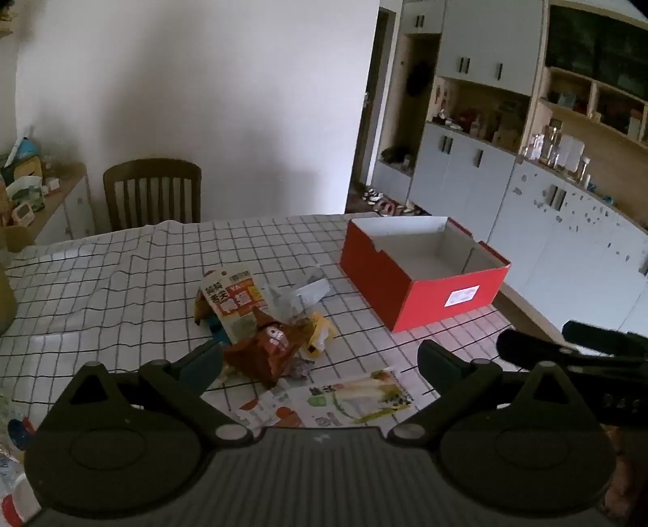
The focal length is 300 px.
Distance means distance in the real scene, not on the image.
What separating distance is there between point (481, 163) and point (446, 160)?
36.3cm

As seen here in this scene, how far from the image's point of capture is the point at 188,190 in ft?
3.714

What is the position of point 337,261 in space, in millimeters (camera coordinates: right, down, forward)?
(36, -20, 645)

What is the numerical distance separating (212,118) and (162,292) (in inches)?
36.08

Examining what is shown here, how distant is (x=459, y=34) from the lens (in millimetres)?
1748

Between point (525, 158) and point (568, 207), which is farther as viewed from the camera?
point (525, 158)

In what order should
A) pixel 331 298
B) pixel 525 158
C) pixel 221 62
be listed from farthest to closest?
pixel 525 158 → pixel 221 62 → pixel 331 298

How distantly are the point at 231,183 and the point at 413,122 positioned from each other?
97.98 inches

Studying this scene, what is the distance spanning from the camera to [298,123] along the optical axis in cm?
125.5

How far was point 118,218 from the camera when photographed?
3.598 ft

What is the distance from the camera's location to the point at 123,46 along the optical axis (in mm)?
729

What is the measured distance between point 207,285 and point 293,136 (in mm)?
1072

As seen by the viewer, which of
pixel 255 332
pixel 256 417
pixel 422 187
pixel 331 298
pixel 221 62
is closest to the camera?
pixel 256 417

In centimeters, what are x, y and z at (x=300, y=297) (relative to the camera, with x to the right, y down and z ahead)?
(-3.3, 4.2, 48.3)

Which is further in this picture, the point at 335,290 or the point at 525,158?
the point at 525,158

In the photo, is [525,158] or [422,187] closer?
[525,158]

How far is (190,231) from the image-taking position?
662 millimetres

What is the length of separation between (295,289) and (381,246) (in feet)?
0.738

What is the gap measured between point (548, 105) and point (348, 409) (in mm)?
2345

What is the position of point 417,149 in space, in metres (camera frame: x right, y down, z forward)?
(0.955, -1.191, 2.722)

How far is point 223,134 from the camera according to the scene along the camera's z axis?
1147mm

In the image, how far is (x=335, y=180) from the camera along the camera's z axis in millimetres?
1509

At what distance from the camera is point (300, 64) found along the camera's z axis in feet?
3.570
